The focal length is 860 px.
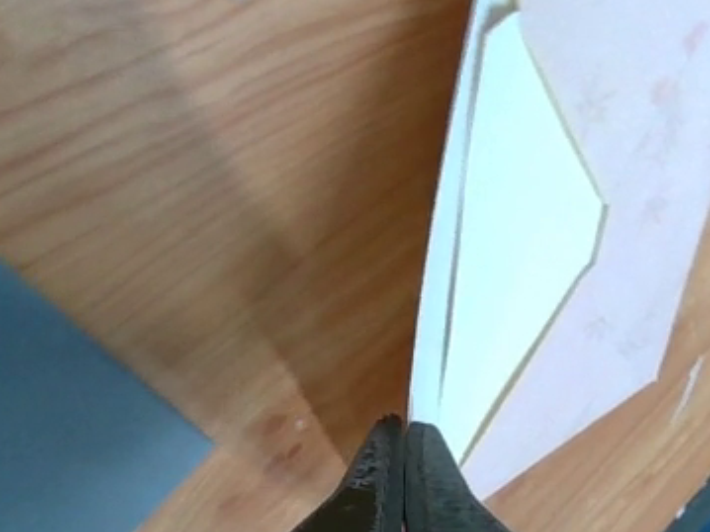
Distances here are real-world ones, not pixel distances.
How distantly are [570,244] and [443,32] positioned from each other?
0.076 metres

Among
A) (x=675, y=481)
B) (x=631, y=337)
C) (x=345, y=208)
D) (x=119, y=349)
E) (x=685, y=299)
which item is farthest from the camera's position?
(x=675, y=481)

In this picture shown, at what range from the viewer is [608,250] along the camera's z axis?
226 millimetres

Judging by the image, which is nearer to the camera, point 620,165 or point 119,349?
point 119,349

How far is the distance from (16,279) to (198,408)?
0.150 ft

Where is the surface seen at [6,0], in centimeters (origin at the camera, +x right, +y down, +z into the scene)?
(-4.0, -3.1, 10.5)

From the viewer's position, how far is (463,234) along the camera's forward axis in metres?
0.178

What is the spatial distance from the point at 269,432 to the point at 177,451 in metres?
0.022

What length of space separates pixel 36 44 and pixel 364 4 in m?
0.053

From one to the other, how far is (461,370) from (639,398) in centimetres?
12.6

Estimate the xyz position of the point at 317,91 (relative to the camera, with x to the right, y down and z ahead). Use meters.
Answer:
(-0.006, -0.028, 0.141)

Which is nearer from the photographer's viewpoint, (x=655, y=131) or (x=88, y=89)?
(x=88, y=89)

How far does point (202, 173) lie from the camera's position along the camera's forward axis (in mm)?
134

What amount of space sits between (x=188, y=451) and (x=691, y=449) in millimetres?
288

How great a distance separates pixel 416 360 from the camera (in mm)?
182

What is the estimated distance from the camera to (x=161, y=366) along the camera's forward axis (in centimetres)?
14.5

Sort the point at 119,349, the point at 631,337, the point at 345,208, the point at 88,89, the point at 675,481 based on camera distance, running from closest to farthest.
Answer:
1. the point at 88,89
2. the point at 119,349
3. the point at 345,208
4. the point at 631,337
5. the point at 675,481

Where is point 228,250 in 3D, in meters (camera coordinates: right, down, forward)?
(-0.021, -0.002, 0.144)

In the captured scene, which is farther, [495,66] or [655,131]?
[655,131]

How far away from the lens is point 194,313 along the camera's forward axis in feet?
0.476

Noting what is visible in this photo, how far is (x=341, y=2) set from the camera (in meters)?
0.137

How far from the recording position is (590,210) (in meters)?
0.210

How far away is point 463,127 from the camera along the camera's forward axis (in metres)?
0.164
